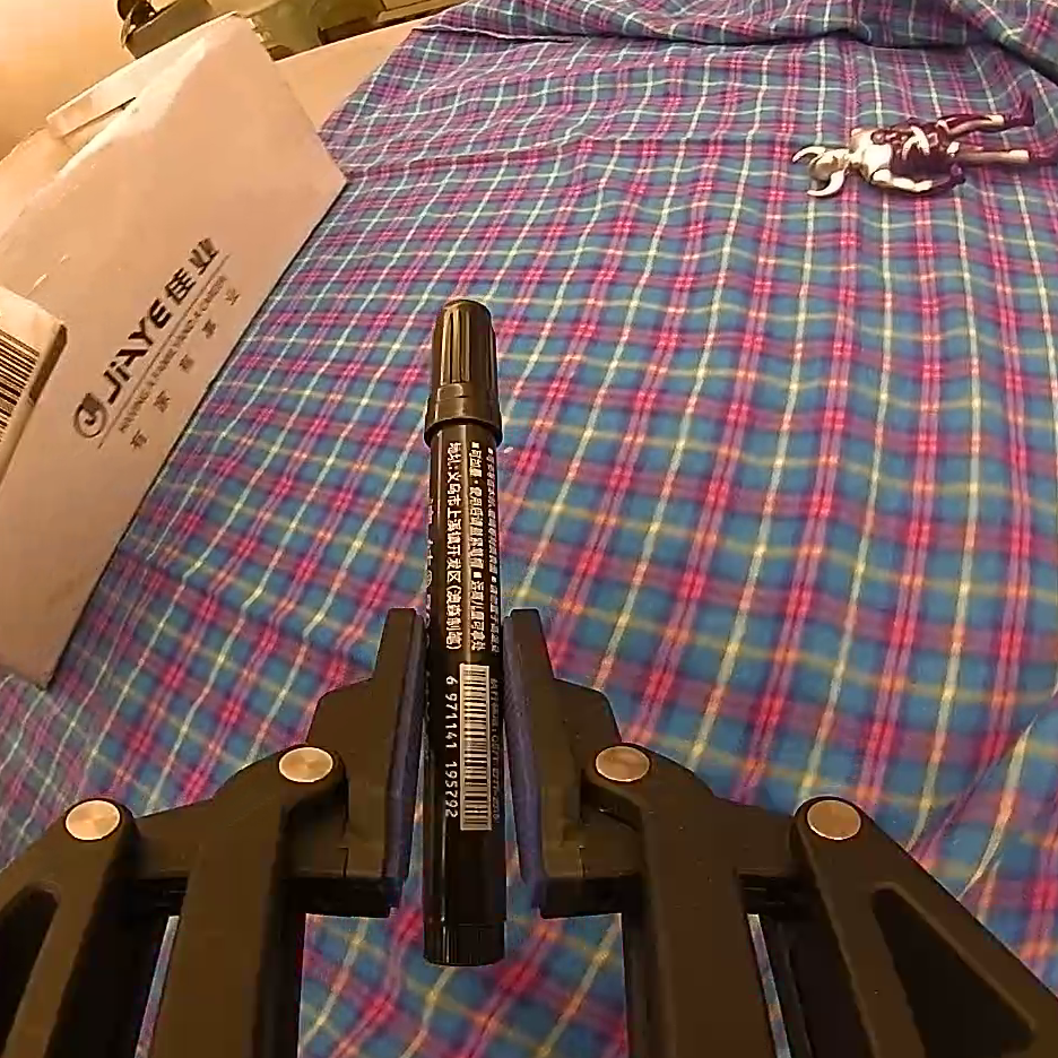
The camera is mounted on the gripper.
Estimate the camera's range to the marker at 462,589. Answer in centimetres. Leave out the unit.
12.0
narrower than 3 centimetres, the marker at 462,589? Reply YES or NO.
YES
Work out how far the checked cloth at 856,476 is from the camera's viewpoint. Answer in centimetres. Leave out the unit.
16.3
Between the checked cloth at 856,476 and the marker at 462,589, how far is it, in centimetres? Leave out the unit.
11.4
